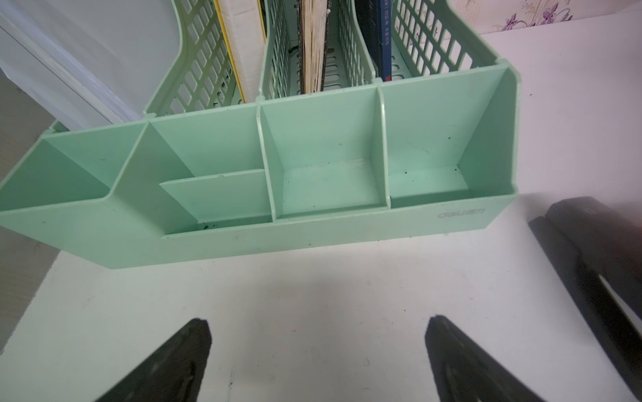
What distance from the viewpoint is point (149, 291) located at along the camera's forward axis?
7.49 inches

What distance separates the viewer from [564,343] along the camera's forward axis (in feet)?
0.457

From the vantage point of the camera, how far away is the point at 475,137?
0.181 m

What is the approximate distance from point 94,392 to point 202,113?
0.193 metres

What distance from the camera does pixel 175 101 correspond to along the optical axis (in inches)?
7.93

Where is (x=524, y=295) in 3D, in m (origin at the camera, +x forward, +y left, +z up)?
(0.155, -0.136, -0.059)

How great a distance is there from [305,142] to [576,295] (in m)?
0.203

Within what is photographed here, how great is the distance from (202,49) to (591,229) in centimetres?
35.0

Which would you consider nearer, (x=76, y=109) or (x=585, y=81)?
(x=76, y=109)

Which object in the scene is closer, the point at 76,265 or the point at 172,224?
the point at 172,224

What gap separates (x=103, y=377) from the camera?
162mm

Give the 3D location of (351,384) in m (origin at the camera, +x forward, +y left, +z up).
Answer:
(0.142, -0.019, -0.105)

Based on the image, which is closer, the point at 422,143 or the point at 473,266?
the point at 473,266

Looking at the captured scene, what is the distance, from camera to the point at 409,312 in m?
0.158

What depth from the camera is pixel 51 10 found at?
0.159 m

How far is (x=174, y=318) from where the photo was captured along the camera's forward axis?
17.6 cm

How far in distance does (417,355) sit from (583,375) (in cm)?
8.9

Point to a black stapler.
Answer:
(598,260)

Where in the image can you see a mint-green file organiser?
[278, 172]
